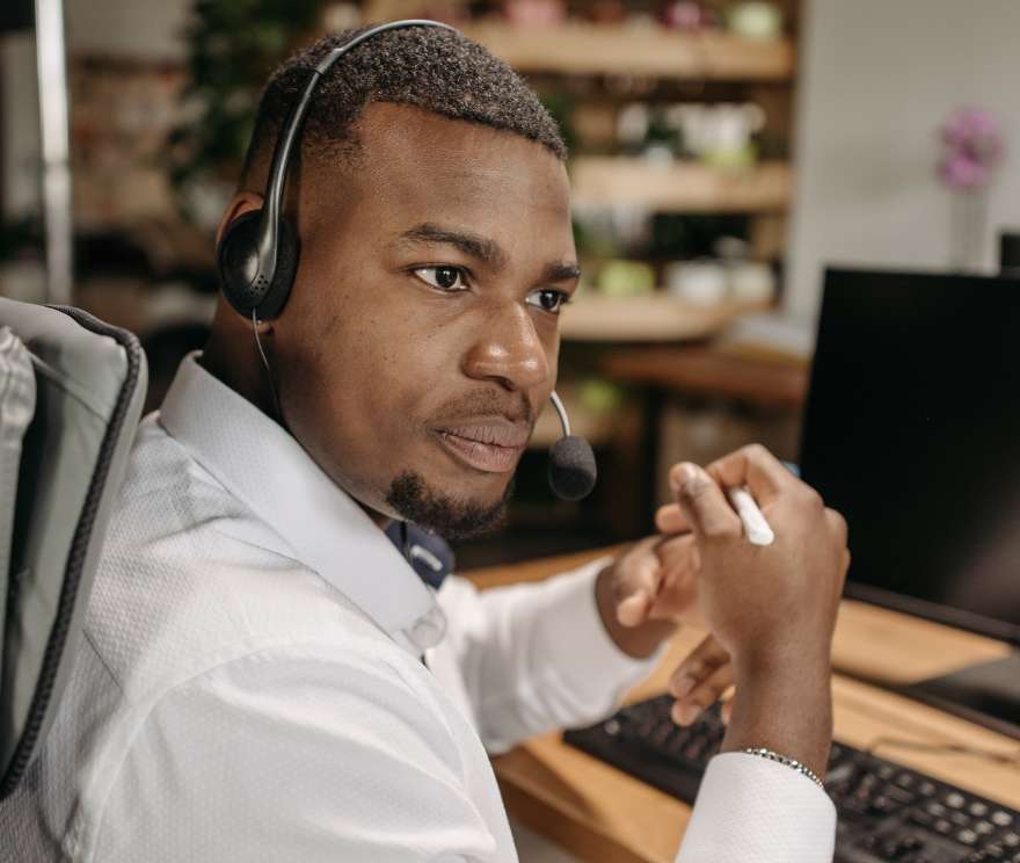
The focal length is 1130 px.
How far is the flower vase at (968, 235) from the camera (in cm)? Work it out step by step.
Endpoints: (969, 188), (968, 272)
True span ≈ 25.6 cm
Span in pixels = √((969 - 968)² + (272 - 188)²) = 84 px
Depth = focal length · true span / span in pixels = 1130 · 25.6 / 84 = 344.4 cm
